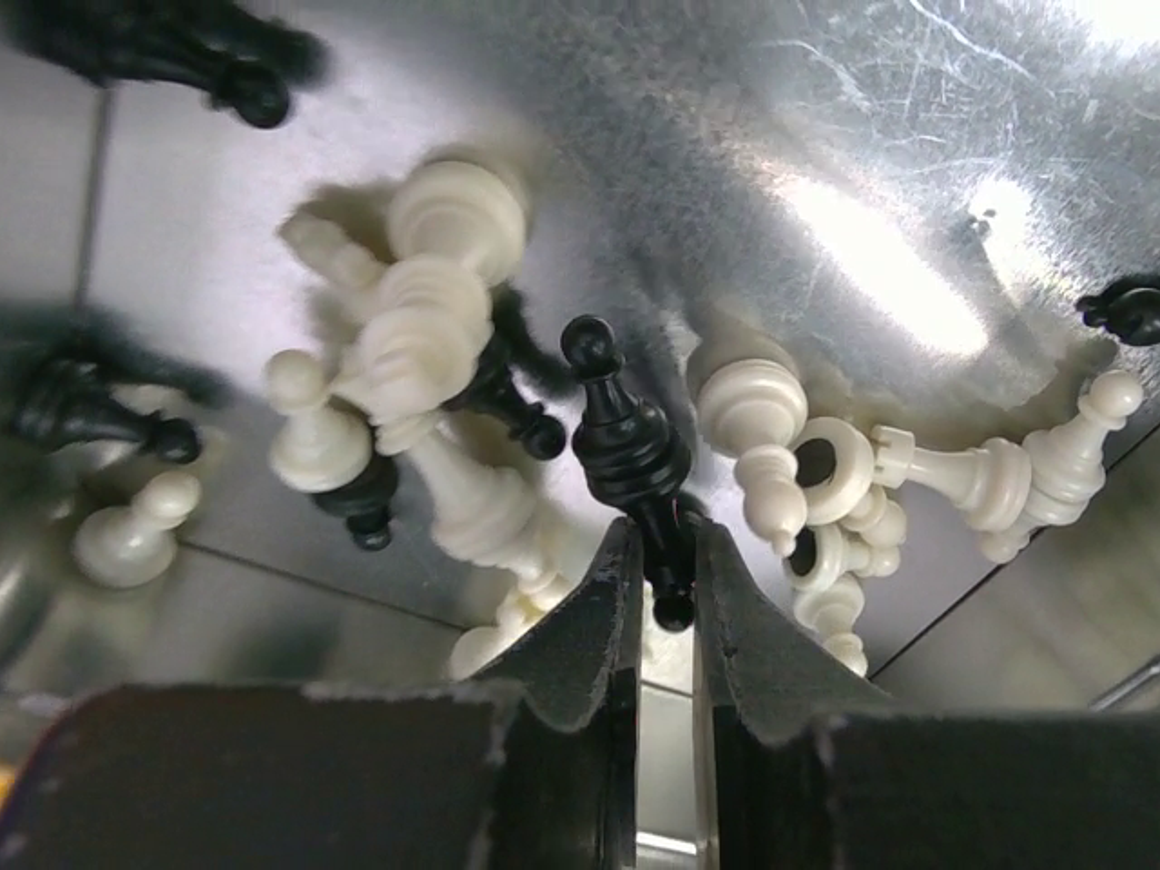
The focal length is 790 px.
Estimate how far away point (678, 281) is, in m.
0.132
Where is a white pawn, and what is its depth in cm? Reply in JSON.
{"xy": [125, 542], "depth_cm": 14.1}
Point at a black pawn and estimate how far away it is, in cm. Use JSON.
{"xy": [626, 443], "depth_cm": 12.5}
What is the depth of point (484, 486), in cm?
13.9
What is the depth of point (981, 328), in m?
0.138
